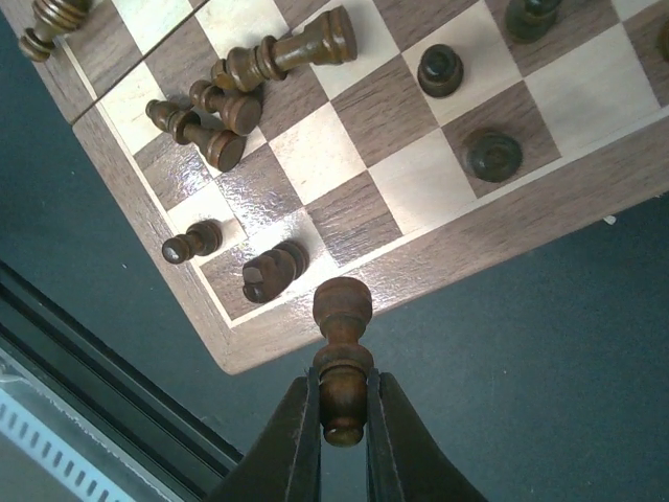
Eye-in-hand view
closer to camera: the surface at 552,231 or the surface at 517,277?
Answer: The surface at 552,231
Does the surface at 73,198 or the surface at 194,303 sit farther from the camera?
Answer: The surface at 73,198
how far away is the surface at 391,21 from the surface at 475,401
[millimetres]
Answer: About 170mm
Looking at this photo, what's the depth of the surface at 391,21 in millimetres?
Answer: About 143mm
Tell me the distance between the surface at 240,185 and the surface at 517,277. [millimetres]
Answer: About 126mm
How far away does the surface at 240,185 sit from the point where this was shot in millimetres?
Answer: About 176mm
